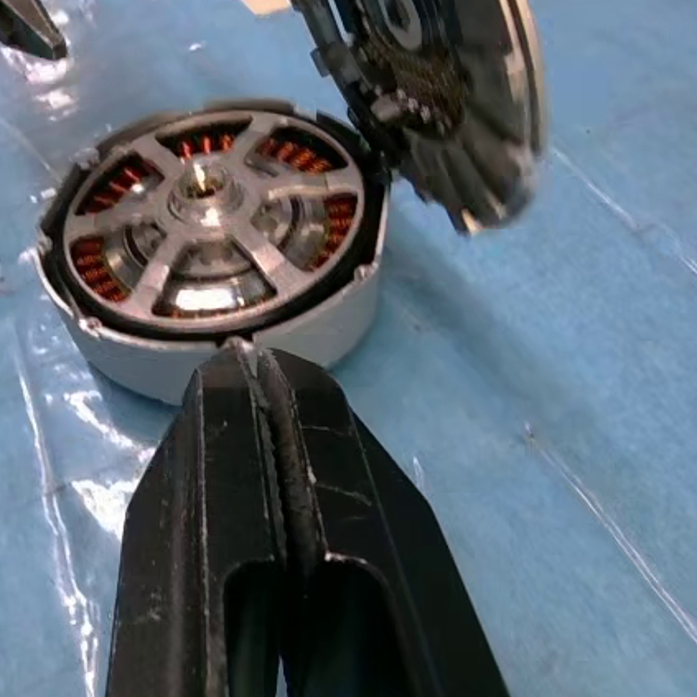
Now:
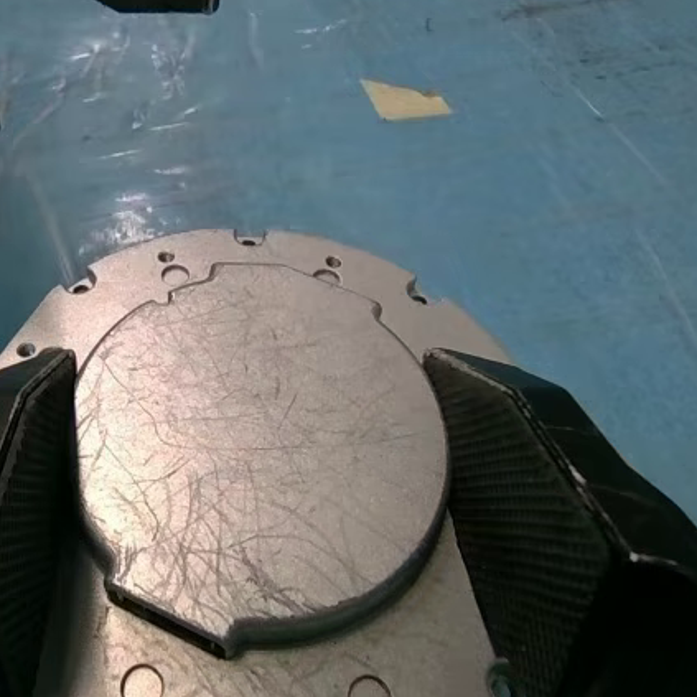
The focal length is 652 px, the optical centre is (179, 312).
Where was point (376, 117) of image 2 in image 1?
[252, 15]
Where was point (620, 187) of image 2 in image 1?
hidden
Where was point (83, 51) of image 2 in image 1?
hidden
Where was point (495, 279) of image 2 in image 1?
hidden
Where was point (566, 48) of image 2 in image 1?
out of view
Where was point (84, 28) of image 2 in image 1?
out of view
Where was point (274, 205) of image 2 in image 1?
[190, 90]
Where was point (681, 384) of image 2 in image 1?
hidden
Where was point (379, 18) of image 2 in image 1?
out of view
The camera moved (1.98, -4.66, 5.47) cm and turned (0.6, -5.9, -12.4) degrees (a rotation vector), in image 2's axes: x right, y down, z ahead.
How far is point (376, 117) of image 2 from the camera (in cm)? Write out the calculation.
Match in image 1: (252, 15)
Lens distortion: small
With the camera's turn undone = (252, 15) rotated by (-0.6, 5.9, 12.4) degrees = (383, 47)
Disparity in y = 47 − 117 = -70 px
Pixels from centre = 47 − 312 = -265 px
Depth = (focal length × move down − pixels from centre × move ahead) / disparity = (652 × (-4.66) − (-265) × 5.47) / (-70) = (-3038.32 − (-1449.55)) / (-70) = -1588.77 / (-70) = 22.7 cm
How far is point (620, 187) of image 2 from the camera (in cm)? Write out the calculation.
Match in image 1: hidden, so can't triangulate
Depth ≈ 19.0 cm
